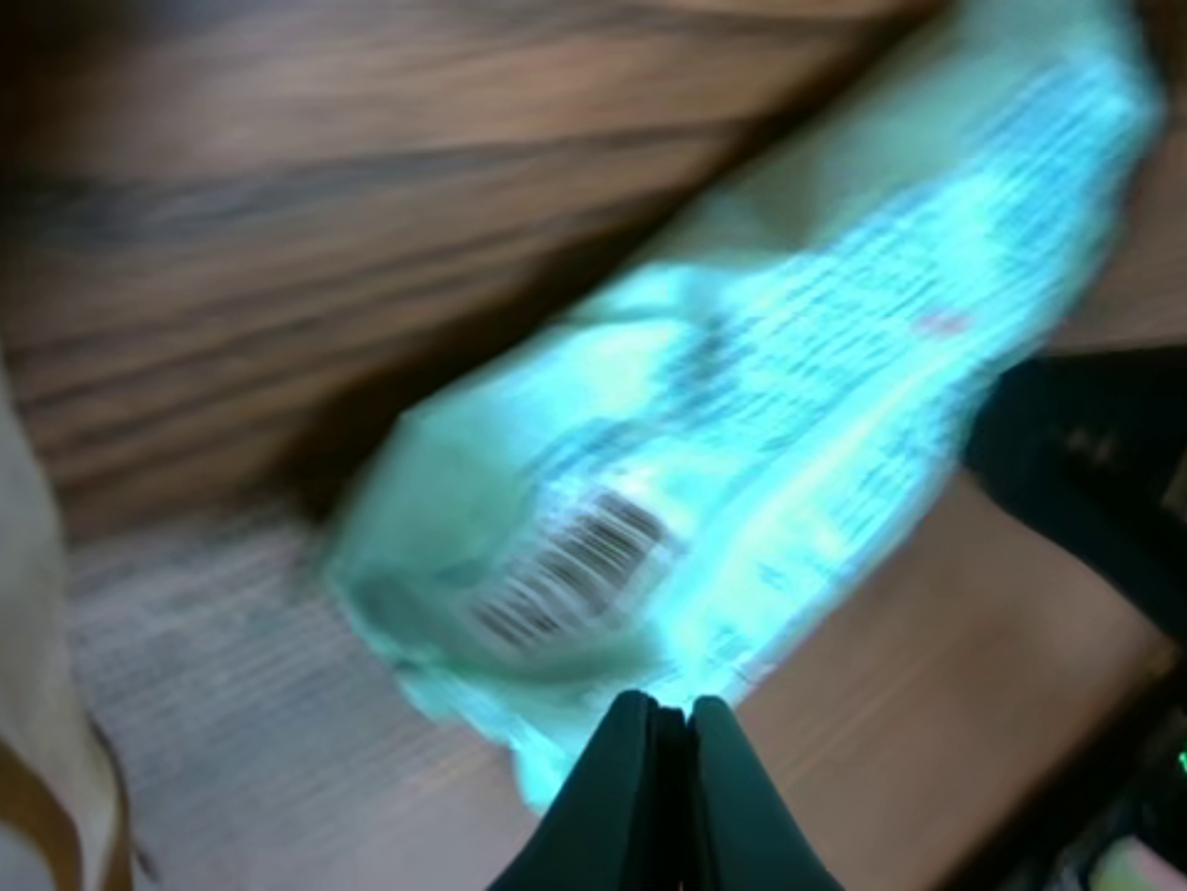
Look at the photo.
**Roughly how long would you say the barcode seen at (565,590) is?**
2.2 cm

